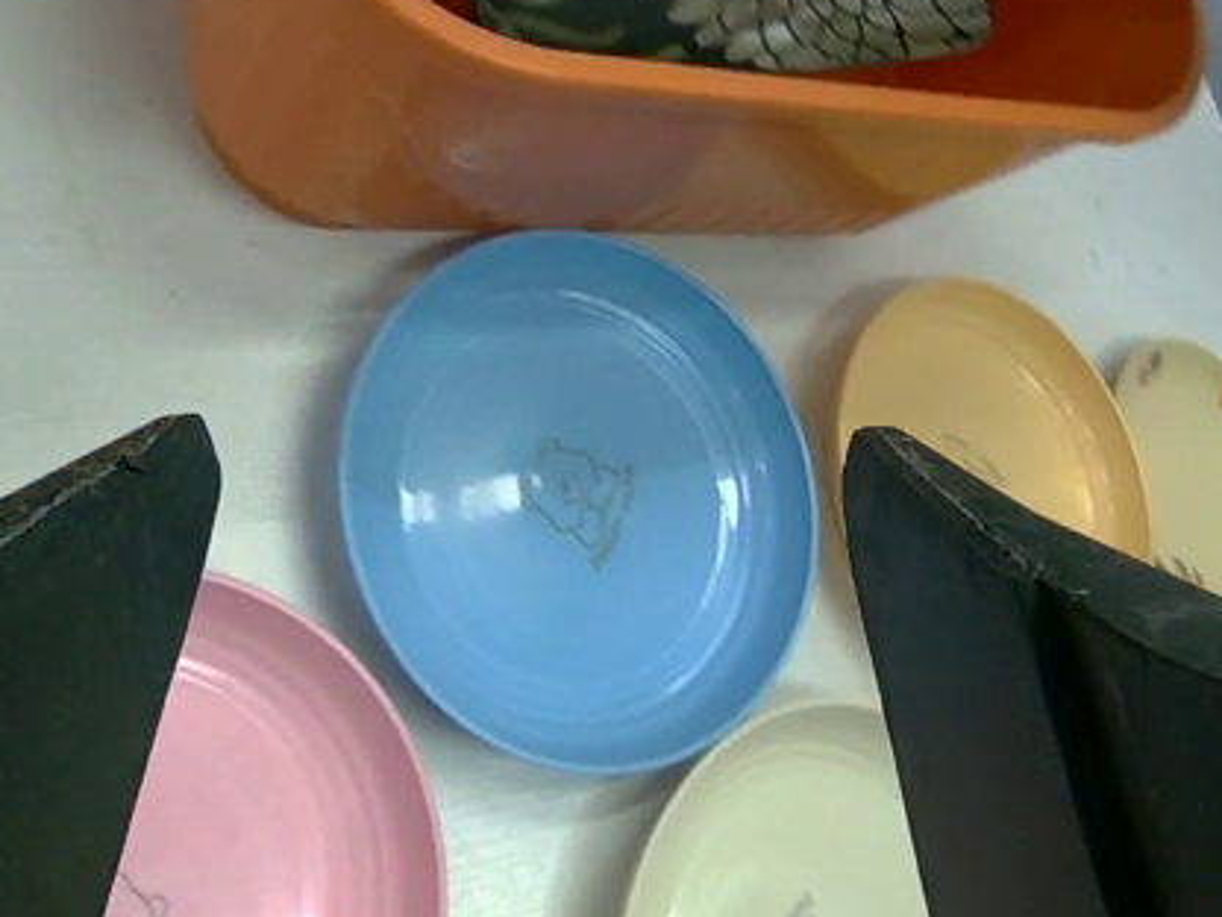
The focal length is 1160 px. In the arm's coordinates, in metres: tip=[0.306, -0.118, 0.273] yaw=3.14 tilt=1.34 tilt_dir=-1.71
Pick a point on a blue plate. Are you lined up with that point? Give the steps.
Blue plate: pixel (577, 492)
Spot straight below the gripper: (141, 664)
Offset right in the image ≈ 0.149 m
Offset up in the image ≈ 0.074 m
Image right, in the arm's axes = (cos(yaw), sin(yaw)) = (cos(3.14), sin(3.14)) = (-1.000, 0.002)
Image up, in the arm's axes = (-sin(yaw), cos(yaw)) = (-0.002, -1.000)
Move = offset right * image right + offset up * image up = 0.149 * (-1.000, 0.002) + 0.074 * (-0.002, -1.000) = (-0.149, -0.074) m
Target = tip + move = (0.306, -0.118) + (-0.149, -0.074) = (0.157, -0.192) m
Length of the move = sqrt((-0.149)^2 + (-0.074)^2) = 0.166 m
Lined up (within 0.02 m)? 0.166 >= 0.02, so no
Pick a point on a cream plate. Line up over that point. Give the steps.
Cream plate: pixel (774, 897)
Spot straight below the gripper: (141, 664)
Offset right in the image ≈ 0.237 m
Offset up in the image ≈ -0.068 m
Image right, in the arm's axes = (cos(yaw), sin(yaw)) = (cos(3.14), sin(3.14)) = (-1.000, 0.002)
Image up, in the arm's axes = (-sin(yaw), cos(yaw)) = (-0.002, -1.000)
Move = offset right * image right + offset up * image up = 0.237 * (-1.000, 0.002) + (-0.068) * (-0.002, -1.000) = (-0.237, 0.068) m
Target = tip + move = (0.306, -0.118) + (-0.237, 0.068) = (0.069, -0.050) m
Length of the move = sqrt((-0.237)^2 + 0.068^2) = 0.247 m
Already lined up (within 0.02 m)? 0.247 >= 0.02, so no
